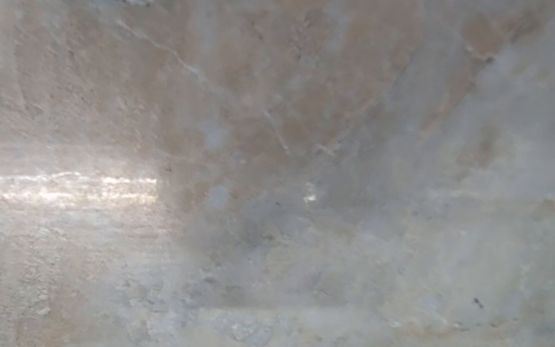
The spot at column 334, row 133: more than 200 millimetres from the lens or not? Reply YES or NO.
NO.
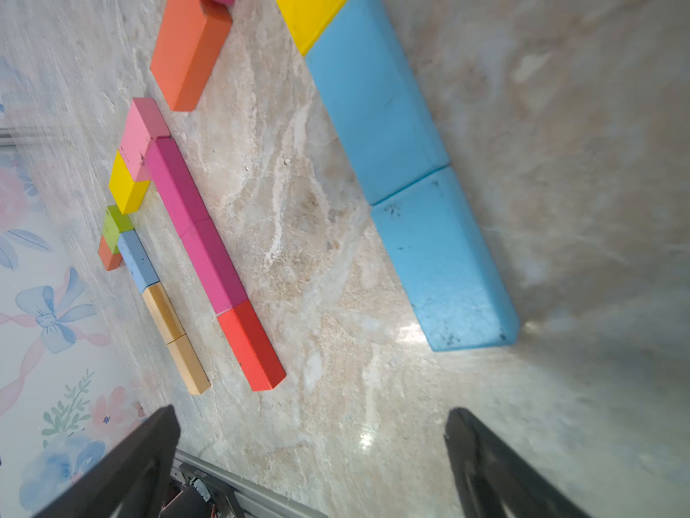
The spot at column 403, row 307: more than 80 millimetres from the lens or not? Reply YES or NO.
YES.
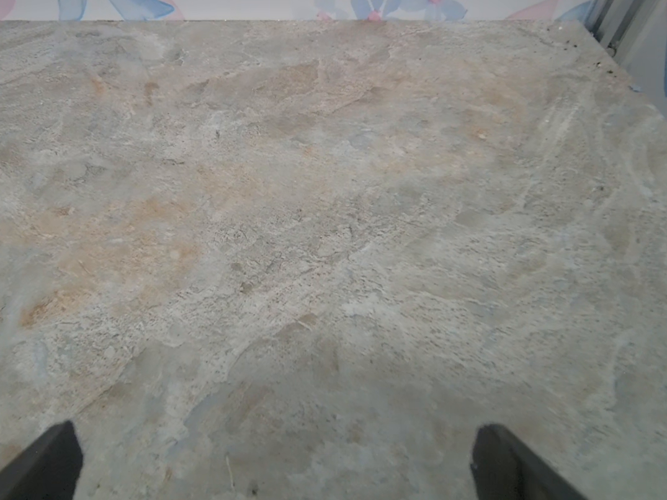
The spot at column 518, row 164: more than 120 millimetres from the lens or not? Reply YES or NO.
YES.
